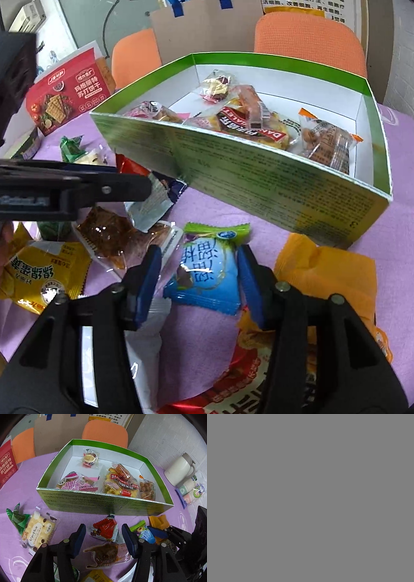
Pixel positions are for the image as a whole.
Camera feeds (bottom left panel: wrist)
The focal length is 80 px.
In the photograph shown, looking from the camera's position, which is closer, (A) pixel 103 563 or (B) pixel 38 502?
(A) pixel 103 563

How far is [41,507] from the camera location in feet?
0.420

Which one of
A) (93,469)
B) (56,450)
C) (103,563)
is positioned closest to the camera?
(103,563)

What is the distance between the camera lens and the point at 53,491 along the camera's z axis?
8.4cm

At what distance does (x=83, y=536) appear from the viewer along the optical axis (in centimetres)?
9.6

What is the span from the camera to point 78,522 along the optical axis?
141 millimetres

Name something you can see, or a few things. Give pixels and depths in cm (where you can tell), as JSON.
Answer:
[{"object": "green packet", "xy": [17, 518]}, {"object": "bench", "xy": [32, 486]}, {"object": "red packet", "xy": [106, 529], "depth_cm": 11.3}, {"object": "brown packet", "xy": [104, 554], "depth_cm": 10.7}, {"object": "yellow-and-red bag", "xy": [119, 482], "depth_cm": 16.7}, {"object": "pink packet", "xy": [76, 484], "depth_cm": 11.3}]

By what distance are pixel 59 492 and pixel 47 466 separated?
0.184 metres

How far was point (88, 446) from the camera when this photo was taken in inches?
8.00

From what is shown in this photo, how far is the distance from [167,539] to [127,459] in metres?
0.285

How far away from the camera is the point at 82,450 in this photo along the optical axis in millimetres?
214

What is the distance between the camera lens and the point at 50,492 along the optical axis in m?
0.085

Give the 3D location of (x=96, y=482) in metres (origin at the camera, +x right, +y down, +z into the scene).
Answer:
(-0.016, -0.048, 0.166)

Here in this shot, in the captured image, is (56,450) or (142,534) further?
(56,450)

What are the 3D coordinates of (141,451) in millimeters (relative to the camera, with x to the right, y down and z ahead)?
(408, -586, 653)

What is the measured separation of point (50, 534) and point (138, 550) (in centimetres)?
13.3

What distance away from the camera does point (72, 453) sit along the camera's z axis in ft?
0.715

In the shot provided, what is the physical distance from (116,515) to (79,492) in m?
0.102
